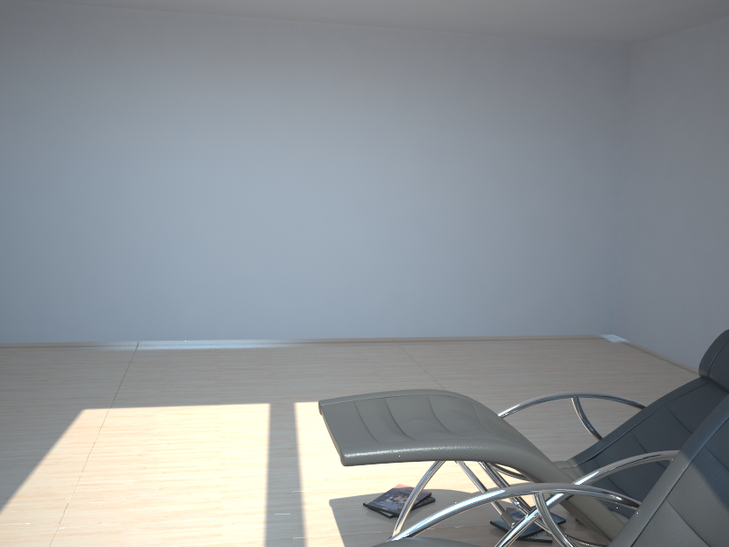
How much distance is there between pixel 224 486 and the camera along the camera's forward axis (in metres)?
3.97

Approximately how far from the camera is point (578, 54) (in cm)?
749

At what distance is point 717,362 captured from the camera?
134 inches

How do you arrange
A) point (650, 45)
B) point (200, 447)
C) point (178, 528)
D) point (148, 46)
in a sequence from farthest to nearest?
point (650, 45), point (148, 46), point (200, 447), point (178, 528)

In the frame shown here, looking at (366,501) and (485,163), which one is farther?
(485,163)

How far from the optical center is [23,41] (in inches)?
259

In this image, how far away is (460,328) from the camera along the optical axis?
7630 millimetres

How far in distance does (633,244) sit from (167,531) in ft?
18.3

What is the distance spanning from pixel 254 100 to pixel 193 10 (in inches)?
35.4

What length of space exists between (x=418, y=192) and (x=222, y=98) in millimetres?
1986

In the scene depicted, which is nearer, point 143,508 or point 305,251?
point 143,508

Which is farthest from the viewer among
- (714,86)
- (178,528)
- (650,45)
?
(650,45)

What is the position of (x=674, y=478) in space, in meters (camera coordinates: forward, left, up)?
(2.33, -0.94, -0.62)

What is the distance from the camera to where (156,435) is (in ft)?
15.5

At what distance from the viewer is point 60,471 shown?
13.5 ft

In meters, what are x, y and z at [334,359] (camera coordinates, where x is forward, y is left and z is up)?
(6.74, 0.26, -0.74)

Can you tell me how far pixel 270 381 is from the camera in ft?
19.6

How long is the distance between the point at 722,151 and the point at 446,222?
2496mm

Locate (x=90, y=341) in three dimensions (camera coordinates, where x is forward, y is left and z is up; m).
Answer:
(6.99, 2.43, -0.60)

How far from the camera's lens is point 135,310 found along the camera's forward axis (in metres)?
7.03

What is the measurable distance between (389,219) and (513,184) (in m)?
1.28

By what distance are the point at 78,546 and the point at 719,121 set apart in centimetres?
558

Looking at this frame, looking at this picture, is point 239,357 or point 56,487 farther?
point 239,357
